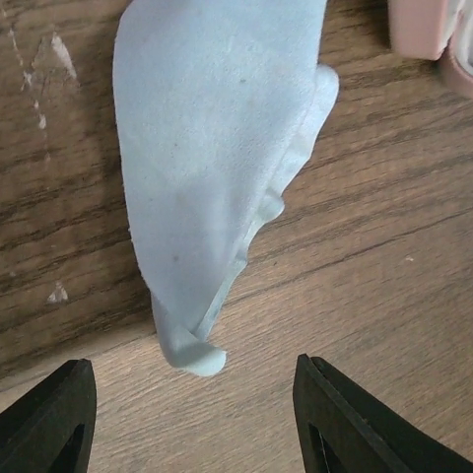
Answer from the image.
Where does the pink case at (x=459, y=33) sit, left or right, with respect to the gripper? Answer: Right.
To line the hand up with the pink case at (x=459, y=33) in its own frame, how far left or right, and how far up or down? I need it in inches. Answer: 3.5 in right; 3.2 in up.
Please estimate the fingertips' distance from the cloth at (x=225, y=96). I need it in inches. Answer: 2.8 in.
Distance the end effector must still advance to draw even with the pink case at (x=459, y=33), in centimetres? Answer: 7.4 cm.
